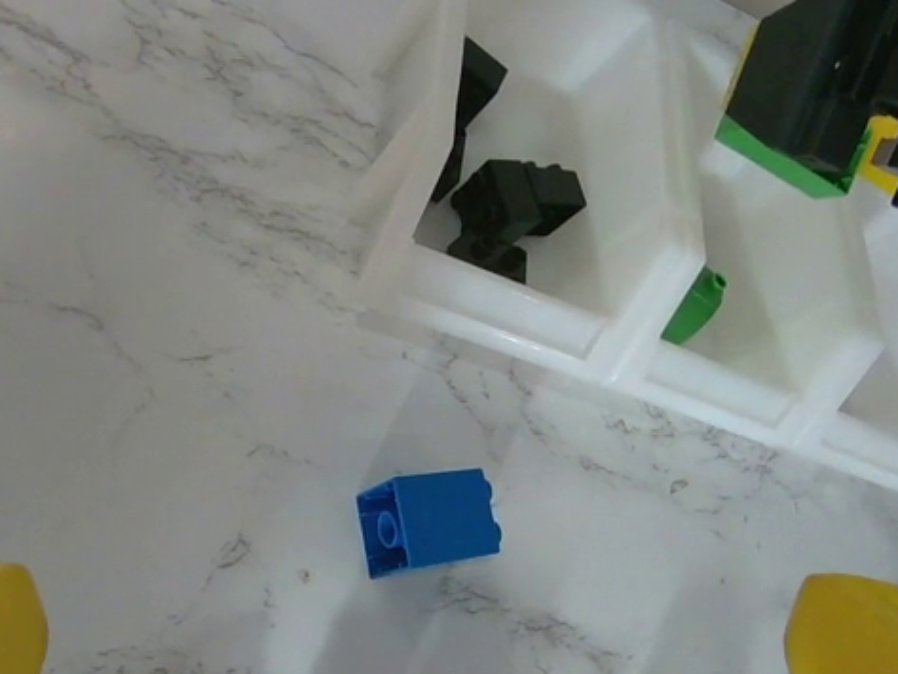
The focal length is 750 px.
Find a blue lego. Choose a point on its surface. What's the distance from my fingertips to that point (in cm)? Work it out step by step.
Where the fingertips would meet: pixel (415, 608), depth ≈ 9.5 cm
Blue lego: pixel (430, 521), depth ≈ 25.8 cm
Ahead = object depth − fingertip depth = 25.8 − 9.5 = 16.3 cm
Right of the fingertips ≈ 0.7 cm
Down from the fingertips ≈ 2.0 cm
Straight-line distance = √(ahead² + right² + down²) = √(16.3² + 0.7² + 2.0²) = 16.4 cm
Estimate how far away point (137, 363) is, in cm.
25.9
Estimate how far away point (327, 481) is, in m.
0.279
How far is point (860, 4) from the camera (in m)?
0.248
